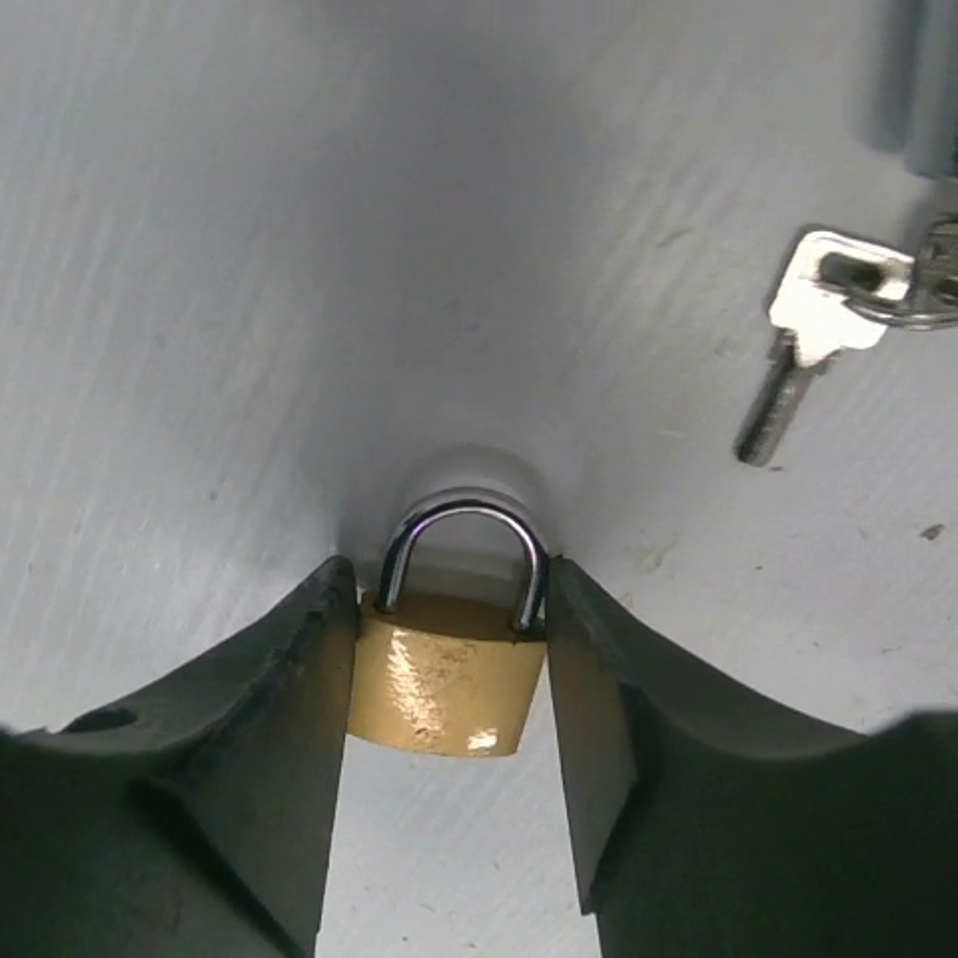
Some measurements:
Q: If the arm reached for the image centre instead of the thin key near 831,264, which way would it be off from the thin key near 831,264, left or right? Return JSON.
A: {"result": "left"}
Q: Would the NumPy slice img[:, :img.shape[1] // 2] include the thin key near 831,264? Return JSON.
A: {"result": "no"}
